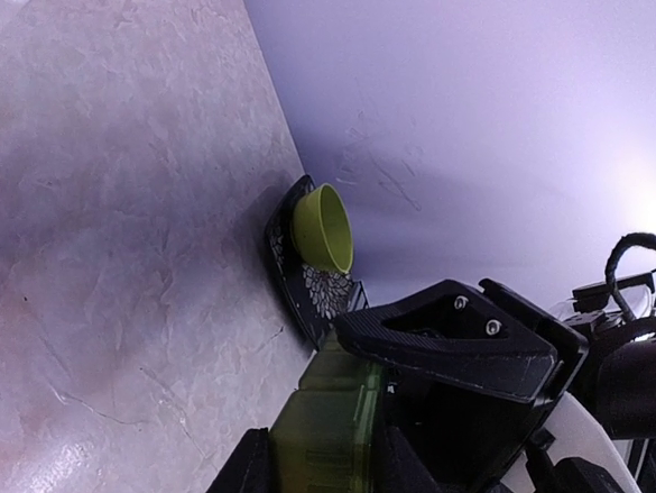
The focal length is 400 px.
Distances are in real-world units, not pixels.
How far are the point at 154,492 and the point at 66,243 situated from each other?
168 mm

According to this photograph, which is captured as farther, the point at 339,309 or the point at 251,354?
the point at 339,309

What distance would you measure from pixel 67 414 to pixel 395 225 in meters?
0.609

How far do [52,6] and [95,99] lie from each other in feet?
0.276

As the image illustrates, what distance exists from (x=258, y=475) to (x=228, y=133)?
394 millimetres

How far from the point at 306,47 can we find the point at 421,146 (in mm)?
253

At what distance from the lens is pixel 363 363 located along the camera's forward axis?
11.4 cm

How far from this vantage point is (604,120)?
539mm

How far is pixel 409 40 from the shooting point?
571mm

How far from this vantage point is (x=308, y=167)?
0.690 metres

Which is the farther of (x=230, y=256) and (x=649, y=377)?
(x=230, y=256)

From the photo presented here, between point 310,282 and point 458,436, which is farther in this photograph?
point 310,282

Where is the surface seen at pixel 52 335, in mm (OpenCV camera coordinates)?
(-150, 48, 177)

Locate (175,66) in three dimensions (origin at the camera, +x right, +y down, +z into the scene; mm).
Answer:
(-148, -175, 340)

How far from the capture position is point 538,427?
0.141 m

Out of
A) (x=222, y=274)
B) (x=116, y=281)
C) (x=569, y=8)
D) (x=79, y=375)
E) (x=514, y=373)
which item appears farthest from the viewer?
(x=569, y=8)

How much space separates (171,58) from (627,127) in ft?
2.289

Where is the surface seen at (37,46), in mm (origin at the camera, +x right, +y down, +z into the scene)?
(-191, -133, 189)

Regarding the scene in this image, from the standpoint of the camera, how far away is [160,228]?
0.938ft

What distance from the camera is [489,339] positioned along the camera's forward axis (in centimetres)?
12.9

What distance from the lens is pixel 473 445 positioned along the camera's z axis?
149 mm

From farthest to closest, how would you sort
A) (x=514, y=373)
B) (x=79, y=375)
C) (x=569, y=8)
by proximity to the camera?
(x=569, y=8) > (x=79, y=375) > (x=514, y=373)

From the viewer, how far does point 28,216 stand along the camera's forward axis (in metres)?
0.177
